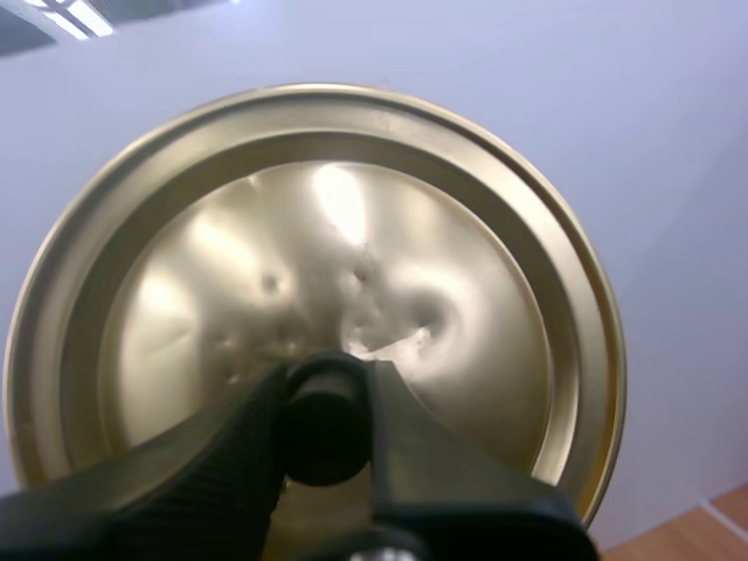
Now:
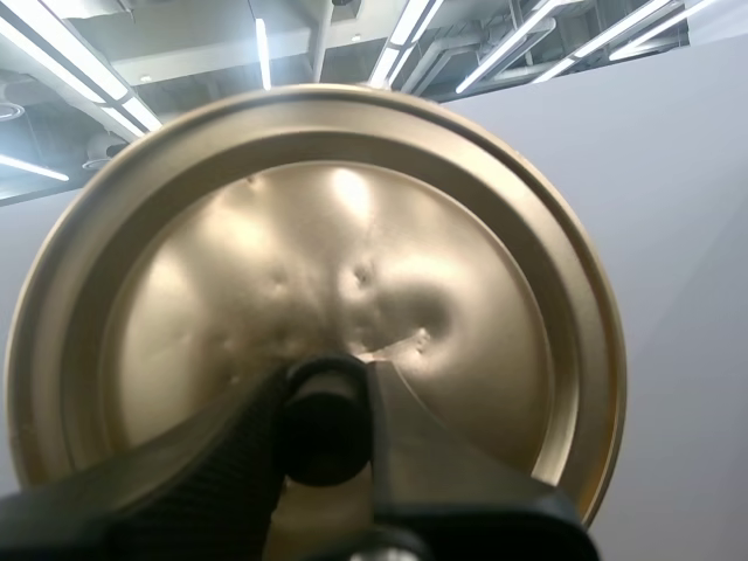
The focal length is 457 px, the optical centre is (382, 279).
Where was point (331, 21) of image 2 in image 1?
out of view
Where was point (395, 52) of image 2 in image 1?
out of view
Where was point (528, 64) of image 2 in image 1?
out of view
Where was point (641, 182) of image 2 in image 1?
[663, 52]
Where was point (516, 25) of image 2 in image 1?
out of view
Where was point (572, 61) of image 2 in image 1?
out of view
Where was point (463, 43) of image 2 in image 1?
out of view
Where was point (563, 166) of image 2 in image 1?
[574, 32]
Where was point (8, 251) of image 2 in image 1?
out of view
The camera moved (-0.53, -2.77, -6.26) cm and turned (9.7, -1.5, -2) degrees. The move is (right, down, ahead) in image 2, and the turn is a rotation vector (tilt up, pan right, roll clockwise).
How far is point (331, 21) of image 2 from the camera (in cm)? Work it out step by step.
In image 1: out of view, so can't triangulate
Depth ≈ 377.9 cm
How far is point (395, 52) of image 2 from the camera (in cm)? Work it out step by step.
In image 1: out of view, so can't triangulate
Depth ≈ 329.3 cm
